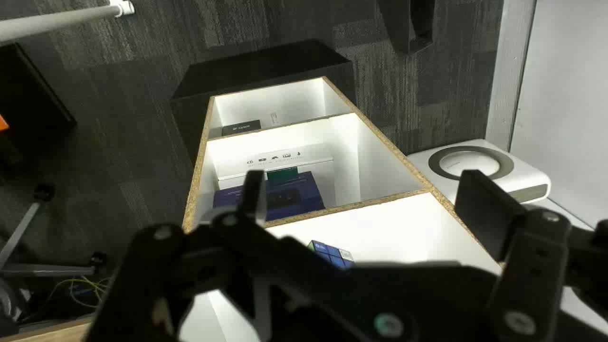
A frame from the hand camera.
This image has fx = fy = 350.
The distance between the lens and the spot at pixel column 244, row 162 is 68.6 centimetres.
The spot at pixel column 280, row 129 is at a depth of 66.2 centimetres.
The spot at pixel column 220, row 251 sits 10.3 centimetres from the camera.
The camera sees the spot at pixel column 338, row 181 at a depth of 72.2 centimetres.
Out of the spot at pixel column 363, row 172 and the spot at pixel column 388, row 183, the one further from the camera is the spot at pixel column 363, row 172.
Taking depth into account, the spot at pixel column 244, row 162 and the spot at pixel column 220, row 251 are 59.2 centimetres apart.
